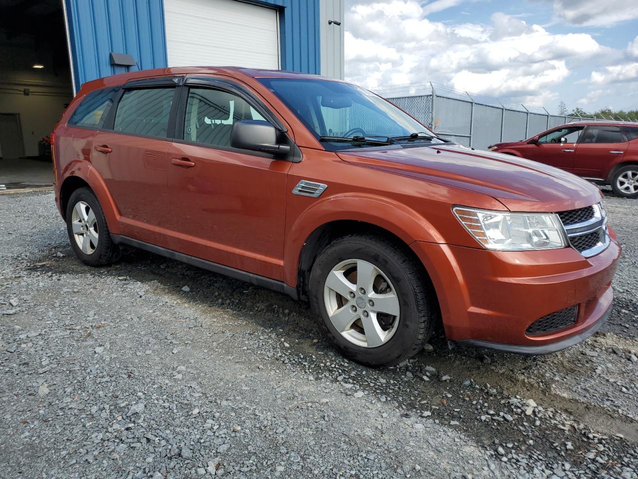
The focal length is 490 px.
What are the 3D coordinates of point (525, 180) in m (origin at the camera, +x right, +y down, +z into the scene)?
(1.09, -0.31, 2.58)

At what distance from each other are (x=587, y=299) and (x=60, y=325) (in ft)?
10.8

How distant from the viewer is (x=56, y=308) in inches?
144

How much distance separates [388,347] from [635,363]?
1575mm

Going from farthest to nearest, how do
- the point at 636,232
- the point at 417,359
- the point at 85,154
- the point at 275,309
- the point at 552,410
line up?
the point at 636,232 > the point at 85,154 > the point at 275,309 > the point at 417,359 > the point at 552,410

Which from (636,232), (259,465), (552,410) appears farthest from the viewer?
(636,232)

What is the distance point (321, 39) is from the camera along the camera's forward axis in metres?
12.3

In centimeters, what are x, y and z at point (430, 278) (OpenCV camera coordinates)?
(57, 20, 246)

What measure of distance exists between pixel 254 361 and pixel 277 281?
53cm

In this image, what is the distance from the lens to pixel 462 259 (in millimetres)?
2365

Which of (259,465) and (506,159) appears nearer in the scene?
(259,465)

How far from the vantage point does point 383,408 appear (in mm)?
2463

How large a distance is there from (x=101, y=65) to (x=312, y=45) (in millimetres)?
5347

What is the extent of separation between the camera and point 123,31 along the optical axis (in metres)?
8.88

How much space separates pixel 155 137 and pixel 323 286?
1.93 meters

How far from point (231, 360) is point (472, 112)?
16552 millimetres

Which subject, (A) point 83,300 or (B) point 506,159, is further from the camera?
(A) point 83,300

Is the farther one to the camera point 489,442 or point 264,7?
point 264,7

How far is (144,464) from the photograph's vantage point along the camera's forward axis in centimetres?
202

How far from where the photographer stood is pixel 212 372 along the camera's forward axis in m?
2.76

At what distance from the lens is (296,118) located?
3.09 m

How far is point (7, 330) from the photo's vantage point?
3.27 meters

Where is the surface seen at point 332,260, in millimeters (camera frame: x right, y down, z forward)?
(79, 121, 2797)
